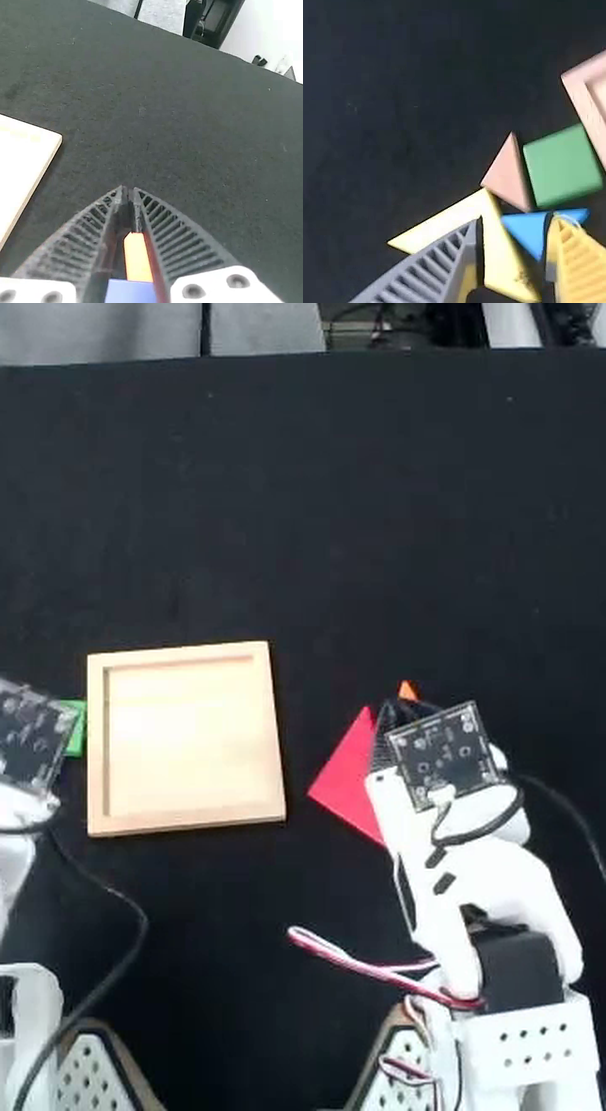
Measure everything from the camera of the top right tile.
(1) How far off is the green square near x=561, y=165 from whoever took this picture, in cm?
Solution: 23.0 cm
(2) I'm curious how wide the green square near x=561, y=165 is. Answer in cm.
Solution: 3.7 cm
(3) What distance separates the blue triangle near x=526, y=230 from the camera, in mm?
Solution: 228 mm
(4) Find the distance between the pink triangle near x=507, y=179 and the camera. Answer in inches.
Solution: 9.5 in
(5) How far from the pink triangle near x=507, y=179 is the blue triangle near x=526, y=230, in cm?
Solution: 3.2 cm
